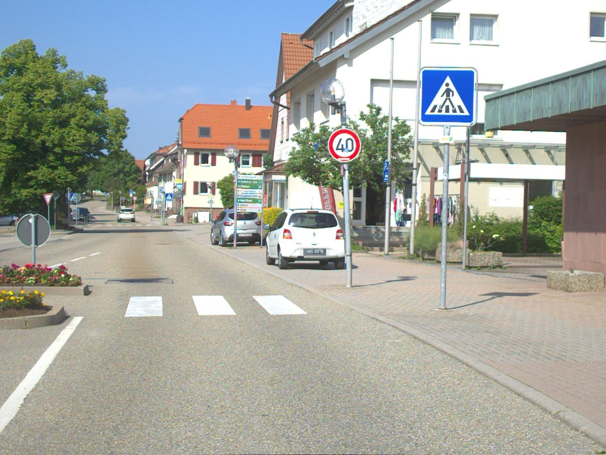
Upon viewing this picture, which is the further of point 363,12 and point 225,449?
point 363,12

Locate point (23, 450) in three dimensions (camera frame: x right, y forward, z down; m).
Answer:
(-1.73, 8.03, 1.37)

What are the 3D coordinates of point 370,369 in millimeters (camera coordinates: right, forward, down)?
(626, 12026, 1300)

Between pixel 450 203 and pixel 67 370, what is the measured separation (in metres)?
35.6

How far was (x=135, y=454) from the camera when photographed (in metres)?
7.95

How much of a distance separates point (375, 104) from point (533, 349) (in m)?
33.9

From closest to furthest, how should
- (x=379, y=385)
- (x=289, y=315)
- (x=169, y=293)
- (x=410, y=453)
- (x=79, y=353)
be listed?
(x=410, y=453)
(x=379, y=385)
(x=79, y=353)
(x=289, y=315)
(x=169, y=293)

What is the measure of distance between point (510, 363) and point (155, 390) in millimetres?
3568

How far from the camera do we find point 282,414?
9555 mm

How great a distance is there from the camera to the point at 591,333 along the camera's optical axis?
1521 cm

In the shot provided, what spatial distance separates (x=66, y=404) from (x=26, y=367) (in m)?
2.17

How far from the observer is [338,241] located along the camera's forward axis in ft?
103

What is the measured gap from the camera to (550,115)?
21.7 meters

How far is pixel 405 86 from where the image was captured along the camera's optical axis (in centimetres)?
4723

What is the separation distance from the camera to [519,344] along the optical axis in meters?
13.9

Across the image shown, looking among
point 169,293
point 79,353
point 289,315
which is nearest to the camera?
point 79,353

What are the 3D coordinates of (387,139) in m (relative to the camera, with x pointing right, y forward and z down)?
(2.73, 41.98, -2.82)

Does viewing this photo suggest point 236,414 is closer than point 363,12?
Yes

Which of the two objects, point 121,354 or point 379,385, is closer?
point 379,385

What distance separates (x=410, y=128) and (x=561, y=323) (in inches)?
1040

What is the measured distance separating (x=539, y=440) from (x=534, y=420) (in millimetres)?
731

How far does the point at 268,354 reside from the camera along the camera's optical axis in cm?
1331

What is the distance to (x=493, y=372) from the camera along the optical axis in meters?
11.7
